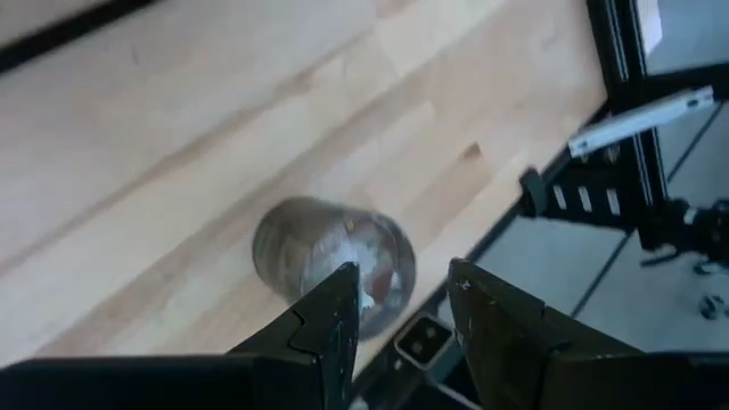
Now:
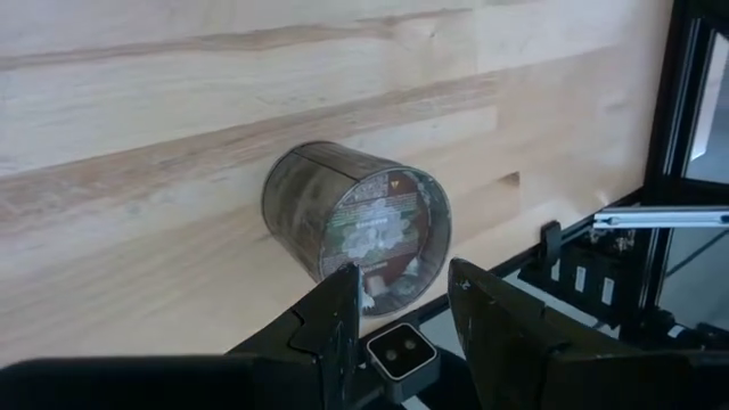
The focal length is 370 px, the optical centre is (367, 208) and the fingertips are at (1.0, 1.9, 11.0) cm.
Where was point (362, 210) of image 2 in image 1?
[332, 257]
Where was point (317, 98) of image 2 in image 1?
[266, 169]
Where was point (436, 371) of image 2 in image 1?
[457, 352]
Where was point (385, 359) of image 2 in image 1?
[413, 352]
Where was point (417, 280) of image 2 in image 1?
[401, 292]
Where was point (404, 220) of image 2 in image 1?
[372, 247]
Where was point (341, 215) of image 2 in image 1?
[314, 270]
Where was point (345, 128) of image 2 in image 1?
[301, 180]
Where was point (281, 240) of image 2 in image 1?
[282, 297]
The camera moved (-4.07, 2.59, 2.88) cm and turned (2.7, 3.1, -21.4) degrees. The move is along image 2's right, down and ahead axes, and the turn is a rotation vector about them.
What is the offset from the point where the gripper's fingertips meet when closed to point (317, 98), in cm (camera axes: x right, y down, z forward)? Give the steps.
Match in image 1: (266, 169)
Lens distortion: small
With the camera's turn undone = (266, 169) rotated by (-2.7, -3.1, 21.4) degrees = (264, 148)
Shift in x = 264 - 317 = -53 px
Pixels from centre = 264 - 367 = -103 px
Depth = (focal length * move right - pixels from centre * move ahead) / shift = (370 * (-4.07) - (-103) * 2.88) / (-53) = (-1505.9 - (-296.64)) / (-53) = -1209.26 / (-53) = 22.8 cm
Right of the camera = (x - centre x) * depth / focal length = (317 - 367) * 22.8 / 370 = -3.1 cm
Down from the camera = (y - centre y) * depth / focal length = (98 - 208) * 22.8 / 370 = -6.8 cm
Offset = (right, down, depth) - fingertips = (-3.1, -6.8, 22.8) - (1.0, 1.9, 11.0) = (-4.1, -8.7, 11.8) cm
Between the fingers? no
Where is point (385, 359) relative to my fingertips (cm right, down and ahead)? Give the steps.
Match in image 1: (413, 352)
Lens distortion: small
With the camera's turn undone = (413, 352) rotated by (-2.7, -3.1, 21.4) degrees = (334, 375)
Shift in x = 334 - 385 = -51 px
Pixels from centre = 334 - 367 = -33 px
Depth = (focal length * move right - pixels from centre * move ahead) / shift = (370 * (-4.07) - (-33) * 2.88) / (-51) = (-1505.9 - (-95.04)) / (-51) = -1410.86 / (-51) = 27.7 cm
Right of the camera = (x - centre x) * depth / focal length = (385 - 367) * 27.7 / 370 = 1.3 cm
Down from the camera = (y - centre y) * depth / focal length = (359 - 208) * 27.7 / 370 = 11.3 cm
Offset = (right, down, depth) - fingertips = (1.3, 11.3, 27.7) - (1.0, 1.9, 11.0) = (0.3, 9.4, 16.7) cm
Between the fingers? no
